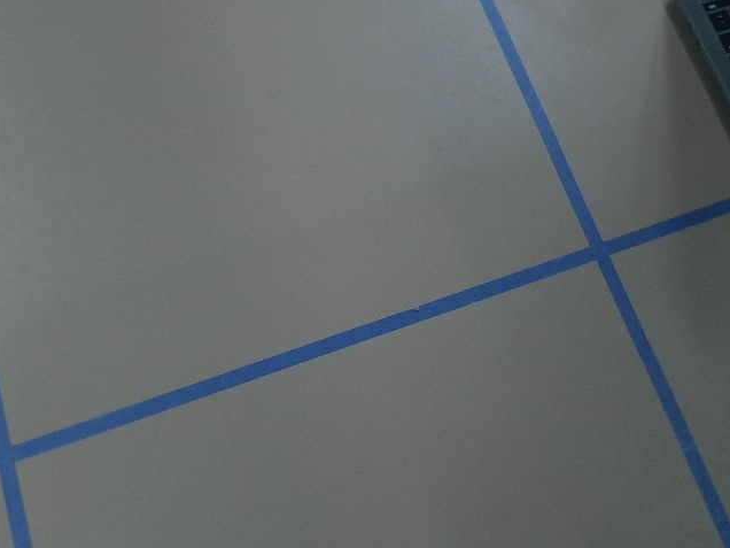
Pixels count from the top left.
How far away does point <475, 123> sit from the point where this was shot (centimeters)? about 38.4 cm
Range to point <372, 446> (centimeters)? about 33.6 cm
Work out whether point <115, 525> or point <694, 246> is the more distant one. point <694, 246>
Distance between point <372, 446> and point <546, 293> please
Use centimeters. about 15.4 cm
